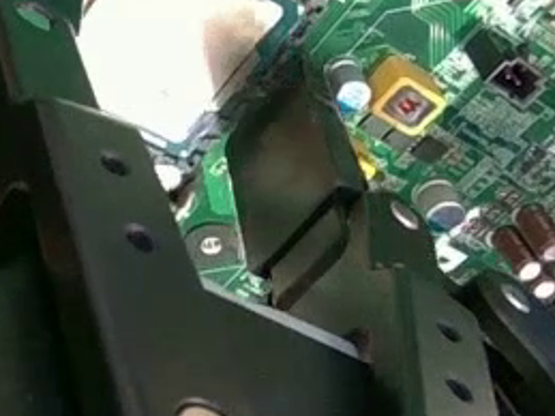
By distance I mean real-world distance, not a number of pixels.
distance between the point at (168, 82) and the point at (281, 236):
0.036 metres
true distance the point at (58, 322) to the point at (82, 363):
0.006 metres
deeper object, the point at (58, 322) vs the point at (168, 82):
the point at (168, 82)
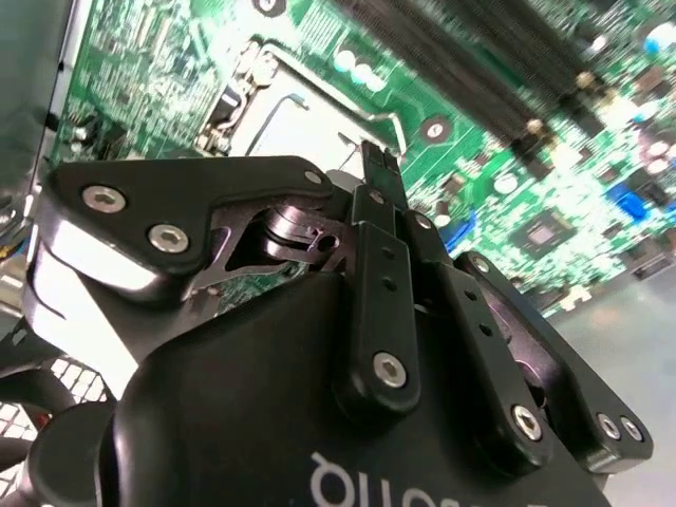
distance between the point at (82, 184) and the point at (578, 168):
0.172 metres
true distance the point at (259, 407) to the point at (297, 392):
0.007 metres
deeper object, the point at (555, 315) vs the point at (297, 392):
the point at (555, 315)
